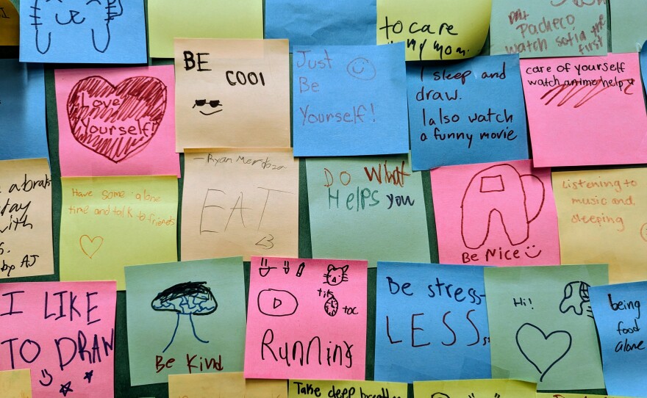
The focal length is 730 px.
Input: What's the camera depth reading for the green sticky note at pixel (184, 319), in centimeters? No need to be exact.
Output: Approx. 46 cm.
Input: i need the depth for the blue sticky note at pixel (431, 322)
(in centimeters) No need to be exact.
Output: Approx. 46 cm.
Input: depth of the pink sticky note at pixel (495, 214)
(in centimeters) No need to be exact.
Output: Approx. 47 cm.
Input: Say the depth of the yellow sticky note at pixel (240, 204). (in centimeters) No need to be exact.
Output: Approx. 46 cm.
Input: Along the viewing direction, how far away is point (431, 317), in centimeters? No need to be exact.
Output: Approx. 46 cm.
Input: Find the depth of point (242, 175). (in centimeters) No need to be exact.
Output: Approx. 46 cm.
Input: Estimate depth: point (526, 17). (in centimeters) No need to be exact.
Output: Approx. 47 cm.
